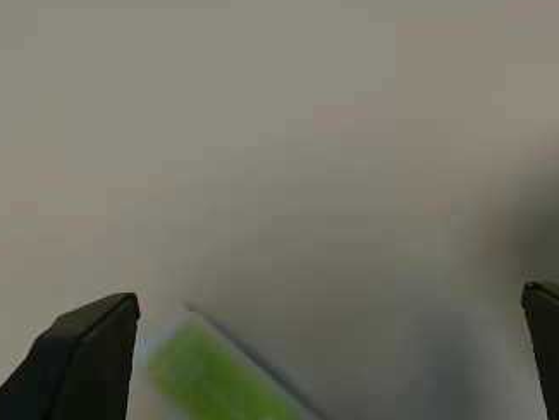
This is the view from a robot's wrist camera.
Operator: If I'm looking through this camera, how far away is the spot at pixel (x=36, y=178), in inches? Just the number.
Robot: 8.6
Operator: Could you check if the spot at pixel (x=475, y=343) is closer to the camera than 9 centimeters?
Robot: No
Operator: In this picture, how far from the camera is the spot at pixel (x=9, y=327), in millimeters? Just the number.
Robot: 198
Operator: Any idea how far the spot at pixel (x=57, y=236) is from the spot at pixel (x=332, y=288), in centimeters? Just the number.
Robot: 8.5
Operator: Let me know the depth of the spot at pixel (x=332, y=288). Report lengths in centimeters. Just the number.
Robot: 19.2
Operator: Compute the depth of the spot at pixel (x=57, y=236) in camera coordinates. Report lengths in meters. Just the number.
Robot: 0.208
